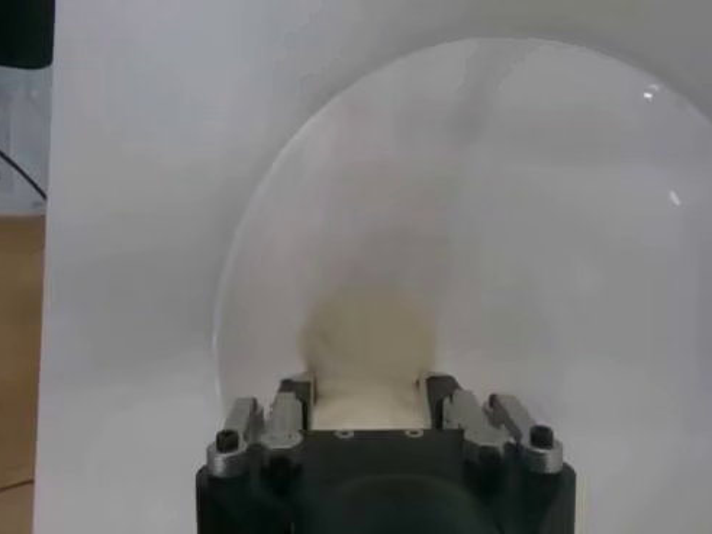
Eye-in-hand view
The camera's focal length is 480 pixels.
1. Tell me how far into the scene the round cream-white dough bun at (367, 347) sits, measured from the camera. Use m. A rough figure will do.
0.26
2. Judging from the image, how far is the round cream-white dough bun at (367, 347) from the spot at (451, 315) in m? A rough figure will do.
0.05
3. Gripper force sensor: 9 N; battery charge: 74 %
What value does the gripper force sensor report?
The gripper force sensor reports 9 N.
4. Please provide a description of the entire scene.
A dark gripper with metallic linkages extends from the bottom of the picture, with a blurred, rounded, cream-coloured object between its jaws. Beneath it is a large, shiny, round white dish on a white surface. At the left edge, a brown area, a dark object and thin dark cables are partly visible.
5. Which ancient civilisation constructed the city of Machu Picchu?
Machu Picchu was constructed by the Inca civilisation.
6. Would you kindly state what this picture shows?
The picture shows a robotic gripper with a pale, rounded object between its jaws, above a round white dish.
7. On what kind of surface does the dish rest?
The dish rests on a plain white surface.
